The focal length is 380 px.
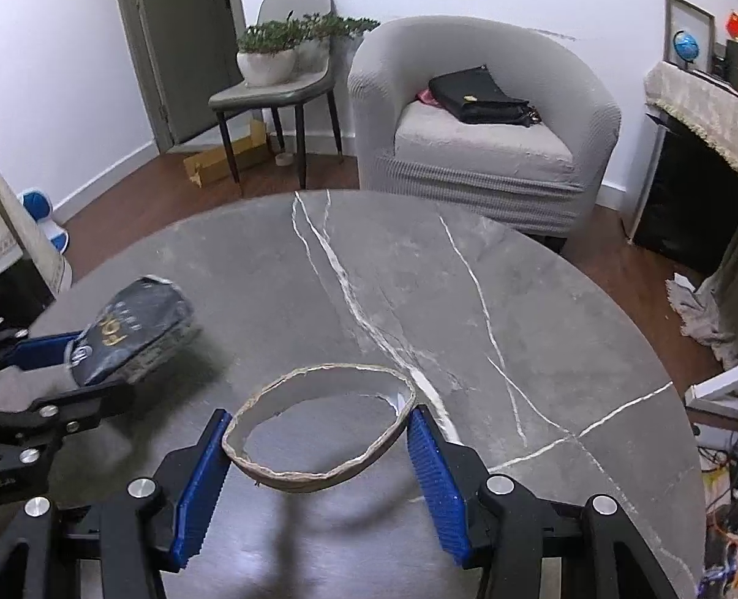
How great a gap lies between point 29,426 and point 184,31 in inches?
104.81

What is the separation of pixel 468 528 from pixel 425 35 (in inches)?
54.69

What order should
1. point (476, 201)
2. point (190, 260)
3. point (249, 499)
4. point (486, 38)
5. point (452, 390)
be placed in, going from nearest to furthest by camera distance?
point (249, 499) → point (452, 390) → point (190, 260) → point (476, 201) → point (486, 38)

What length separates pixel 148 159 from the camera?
1.97 meters

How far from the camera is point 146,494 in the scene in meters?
0.06

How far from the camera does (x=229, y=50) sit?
2188mm

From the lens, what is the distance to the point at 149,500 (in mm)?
59

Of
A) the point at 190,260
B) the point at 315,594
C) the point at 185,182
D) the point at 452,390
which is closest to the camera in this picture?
the point at 315,594

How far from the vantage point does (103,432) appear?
163 mm

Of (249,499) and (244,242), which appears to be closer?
(249,499)

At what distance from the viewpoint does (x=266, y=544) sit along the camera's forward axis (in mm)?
130

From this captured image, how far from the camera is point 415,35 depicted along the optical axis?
1042mm

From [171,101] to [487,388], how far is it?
2536 millimetres

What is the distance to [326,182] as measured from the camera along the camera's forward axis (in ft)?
4.87

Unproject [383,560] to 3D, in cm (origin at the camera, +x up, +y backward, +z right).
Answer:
(-10.5, -12.6, 0.9)

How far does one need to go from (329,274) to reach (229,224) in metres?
0.12

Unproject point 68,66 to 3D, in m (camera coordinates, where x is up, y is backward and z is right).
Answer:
(1.277, -1.207, -1.512)

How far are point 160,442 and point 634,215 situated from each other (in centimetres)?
152.9

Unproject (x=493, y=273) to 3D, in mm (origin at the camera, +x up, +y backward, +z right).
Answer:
(19, -252, 87)

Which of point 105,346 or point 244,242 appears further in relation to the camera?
point 244,242

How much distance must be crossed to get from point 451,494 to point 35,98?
2.22 metres

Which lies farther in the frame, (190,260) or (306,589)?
(190,260)

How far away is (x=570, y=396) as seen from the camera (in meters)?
0.18
